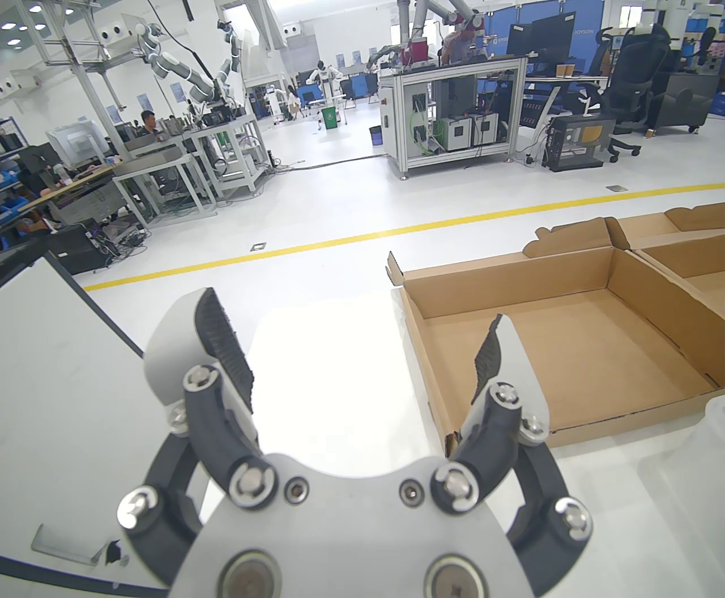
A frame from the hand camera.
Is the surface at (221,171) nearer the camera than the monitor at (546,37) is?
no

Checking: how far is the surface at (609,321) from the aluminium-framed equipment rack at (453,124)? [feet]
9.8ft

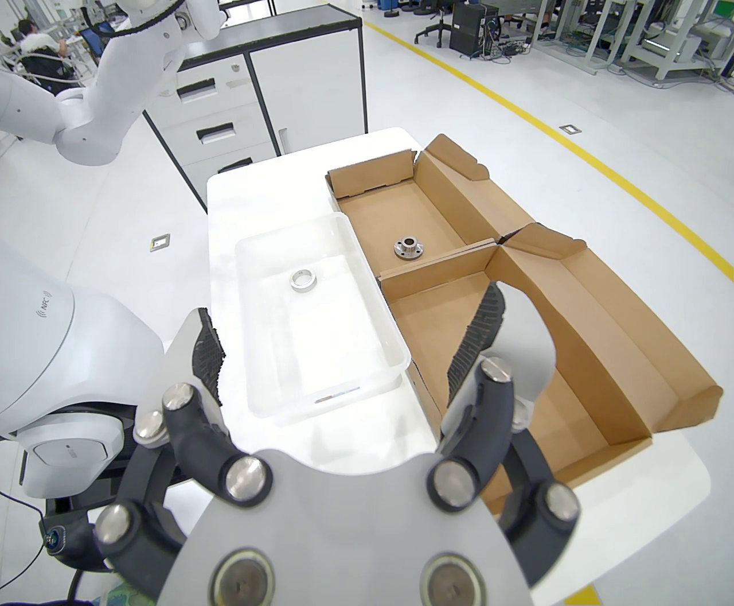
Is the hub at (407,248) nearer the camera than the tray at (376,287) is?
no

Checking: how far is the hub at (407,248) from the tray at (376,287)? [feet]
0.6ft

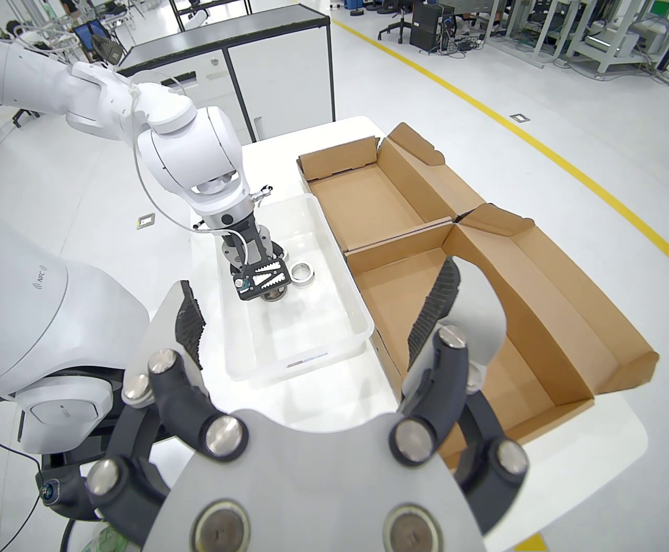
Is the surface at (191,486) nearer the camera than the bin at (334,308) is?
yes

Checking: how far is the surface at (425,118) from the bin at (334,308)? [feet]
7.3ft

